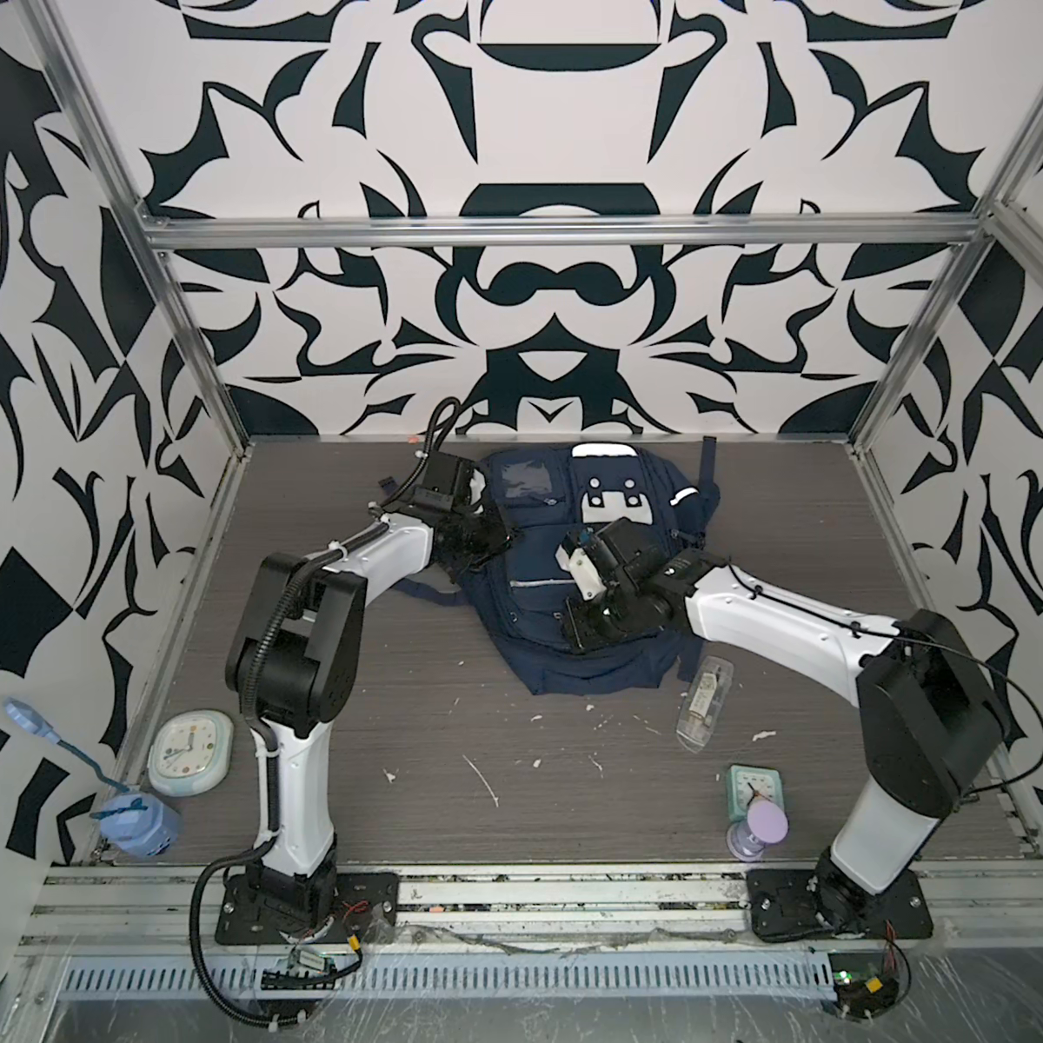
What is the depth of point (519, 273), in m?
1.031
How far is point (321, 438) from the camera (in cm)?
129.5
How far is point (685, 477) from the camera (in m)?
1.134
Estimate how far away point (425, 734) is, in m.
0.894
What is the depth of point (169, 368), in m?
1.047
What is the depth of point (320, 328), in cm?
110.5
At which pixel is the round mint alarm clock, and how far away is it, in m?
(195, 741), 0.853 m
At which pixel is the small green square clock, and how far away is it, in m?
(747, 784), 0.828 m
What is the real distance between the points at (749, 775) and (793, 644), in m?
0.367
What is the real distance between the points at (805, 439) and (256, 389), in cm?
104.2
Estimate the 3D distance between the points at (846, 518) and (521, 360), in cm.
62.6
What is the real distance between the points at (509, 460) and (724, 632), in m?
0.583
